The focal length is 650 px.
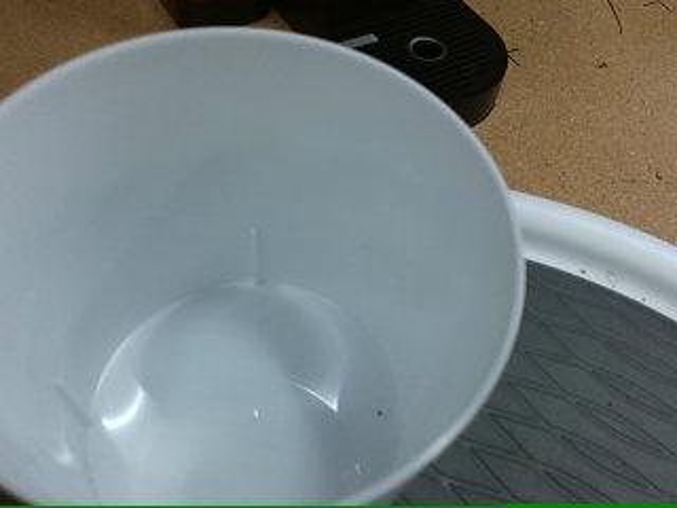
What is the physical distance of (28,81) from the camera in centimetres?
45.6

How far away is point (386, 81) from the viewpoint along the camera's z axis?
0.10 m

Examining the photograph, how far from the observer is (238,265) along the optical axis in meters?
0.14

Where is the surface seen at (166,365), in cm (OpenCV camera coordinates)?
(-3.9, 2.4, 13.8)

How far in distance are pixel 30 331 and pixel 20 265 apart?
13 millimetres

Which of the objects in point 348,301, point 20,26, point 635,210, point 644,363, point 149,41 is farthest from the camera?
point 20,26

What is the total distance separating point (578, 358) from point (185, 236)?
0.329ft

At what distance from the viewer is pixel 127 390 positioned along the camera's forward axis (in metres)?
0.13

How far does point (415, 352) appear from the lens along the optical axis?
124mm

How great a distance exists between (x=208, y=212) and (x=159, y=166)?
17 millimetres

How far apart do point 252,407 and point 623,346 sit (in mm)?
95

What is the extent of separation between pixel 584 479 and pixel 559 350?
1.23 inches

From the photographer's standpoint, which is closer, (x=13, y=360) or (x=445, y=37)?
(x=13, y=360)

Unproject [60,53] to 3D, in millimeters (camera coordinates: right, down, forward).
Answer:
(-210, -145, 475)

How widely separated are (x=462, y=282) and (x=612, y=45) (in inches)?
20.16

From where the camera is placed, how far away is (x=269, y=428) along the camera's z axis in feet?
0.44

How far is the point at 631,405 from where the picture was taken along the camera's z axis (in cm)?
15.7

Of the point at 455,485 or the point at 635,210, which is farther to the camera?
the point at 635,210

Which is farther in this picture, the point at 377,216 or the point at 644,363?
the point at 644,363

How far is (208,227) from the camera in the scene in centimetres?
12.9

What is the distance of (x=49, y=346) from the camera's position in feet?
0.37

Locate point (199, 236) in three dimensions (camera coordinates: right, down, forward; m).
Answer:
(-0.030, -0.003, 0.130)

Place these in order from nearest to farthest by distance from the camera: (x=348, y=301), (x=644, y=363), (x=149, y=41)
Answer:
(x=149, y=41) → (x=348, y=301) → (x=644, y=363)
